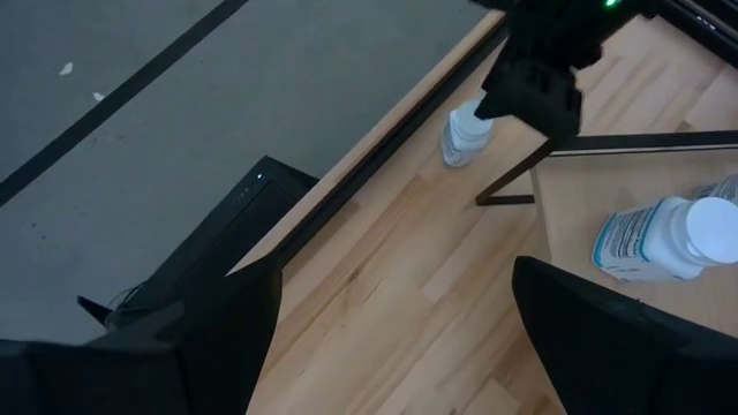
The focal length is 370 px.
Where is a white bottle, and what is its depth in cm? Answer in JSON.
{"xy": [670, 238], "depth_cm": 21.4}
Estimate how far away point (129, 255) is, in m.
1.233
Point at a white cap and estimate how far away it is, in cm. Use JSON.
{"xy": [706, 225], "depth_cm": 21.0}
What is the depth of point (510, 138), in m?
0.470
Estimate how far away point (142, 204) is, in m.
1.270
